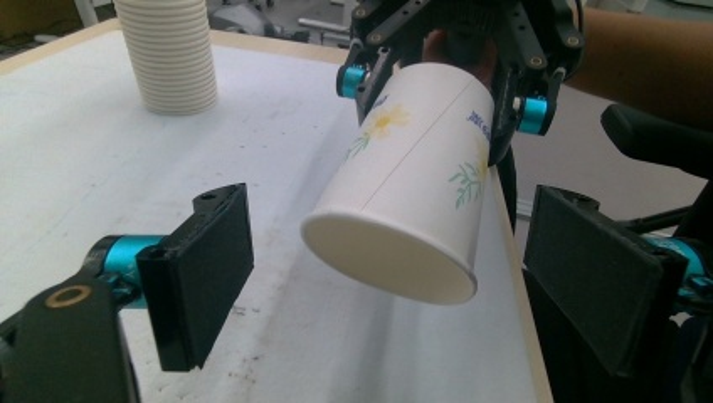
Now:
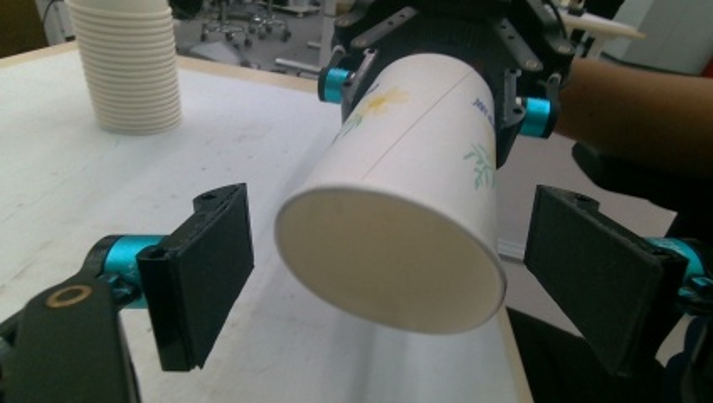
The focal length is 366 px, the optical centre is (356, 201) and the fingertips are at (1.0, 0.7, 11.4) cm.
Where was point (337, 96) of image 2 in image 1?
[352, 93]
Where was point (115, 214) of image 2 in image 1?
[171, 191]
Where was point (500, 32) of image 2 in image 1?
[511, 21]
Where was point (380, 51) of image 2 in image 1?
[393, 48]
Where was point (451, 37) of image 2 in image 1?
[467, 18]
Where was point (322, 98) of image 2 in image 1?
[339, 93]
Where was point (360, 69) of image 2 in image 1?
[373, 71]
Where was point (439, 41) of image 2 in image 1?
[455, 22]
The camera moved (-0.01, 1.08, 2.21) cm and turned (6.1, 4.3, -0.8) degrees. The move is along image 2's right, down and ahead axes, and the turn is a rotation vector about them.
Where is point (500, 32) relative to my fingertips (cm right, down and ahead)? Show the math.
In image 1: (511, 21)
Lens distortion: small
Corrected for the turn = (511, 21) rotated by (-6.1, -4.3, 0.8) degrees = (476, 73)
Parallax in y = 73 - 32 = 41 px
Pixels from centre = 73 - 201 = -128 px
Depth = (focal length · move down - pixels from centre · move ahead) / parallax = (366 · 1.08 - (-128) · 2.21) / 41 = (395.28 - (-282.88)) / 41 = 678.16 / 41 = 16.5 cm
Right of the camera = (x - centre x) · depth / focal length = (500 - 356) · 16.5 / 366 = 6.5 cm
Down from the camera = (y - centre y) · depth / focal length = (32 - 201) · 16.5 / 366 = -7.6 cm
Offset = (right, down, depth) - fingertips = (6.5, -7.6, 16.5) - (1.0, 0.7, 11.4) = (5.5, -8.3, 5.1) cm
Is that point where the fingertips would close? no
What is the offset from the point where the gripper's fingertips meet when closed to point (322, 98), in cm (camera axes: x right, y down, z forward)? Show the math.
In image 1: (339, 93)
Lens distortion: small
Corrected for the turn = (339, 93) rotated by (-6.1, -4.3, 0.8) degrees = (313, 133)
Parallax in y = 133 - 98 = 35 px
Pixels from centre = 133 - 201 = -68 px
Depth = (focal length · move down - pixels from centre · move ahead) / parallax = (366 · 1.08 - (-68) · 2.21) / 35 = (395.28 - (-150.28)) / 35 = 545.56 / 35 = 15.6 cm
Right of the camera = (x - centre x) · depth / focal length = (322 - 356) · 15.6 / 366 = -1.4 cm
Down from the camera = (y - centre y) · depth / focal length = (98 - 201) · 15.6 / 366 = -4.4 cm
Offset = (right, down, depth) - fingertips = (-1.4, -4.4, 15.6) - (1.0, 0.7, 11.4) = (-2.4, -5.1, 4.2) cm
Is that point where the fingertips would close? no
